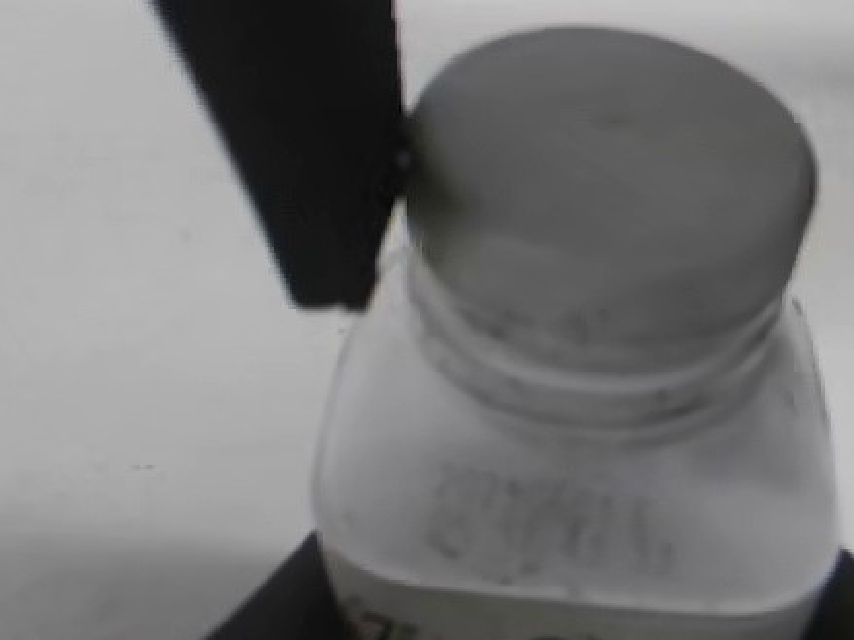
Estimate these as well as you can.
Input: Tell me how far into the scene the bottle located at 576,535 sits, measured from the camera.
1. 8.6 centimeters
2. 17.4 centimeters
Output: 1
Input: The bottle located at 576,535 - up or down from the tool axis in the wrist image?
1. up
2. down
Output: 1
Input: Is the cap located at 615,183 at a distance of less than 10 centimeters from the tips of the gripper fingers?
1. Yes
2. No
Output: 1
